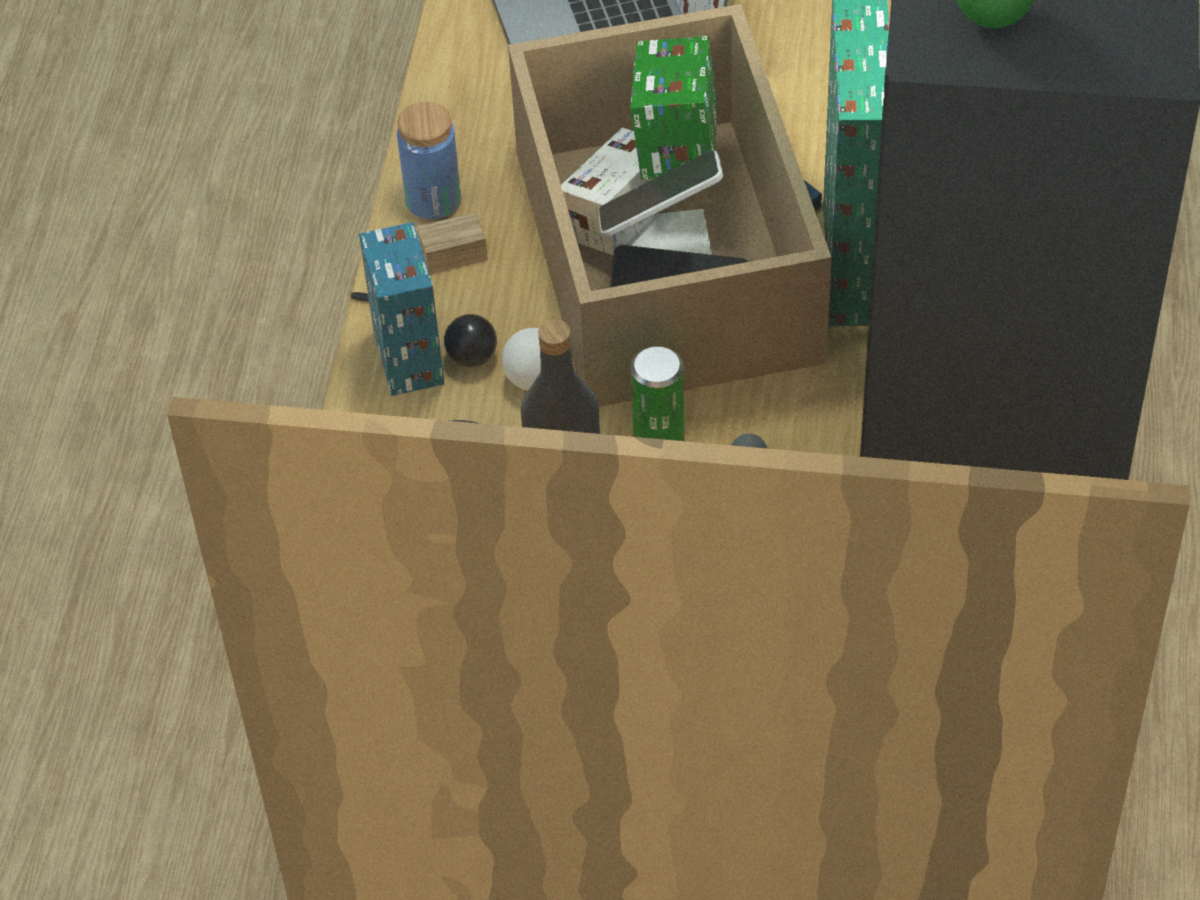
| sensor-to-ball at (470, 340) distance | 297 cm. |
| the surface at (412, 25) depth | 440 cm. |
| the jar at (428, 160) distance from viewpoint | 307 cm. |
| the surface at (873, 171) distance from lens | 284 cm. |
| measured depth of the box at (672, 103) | 296 cm. |
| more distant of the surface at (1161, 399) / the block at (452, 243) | The surface at (1161, 399). |
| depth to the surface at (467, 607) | 258 cm. |
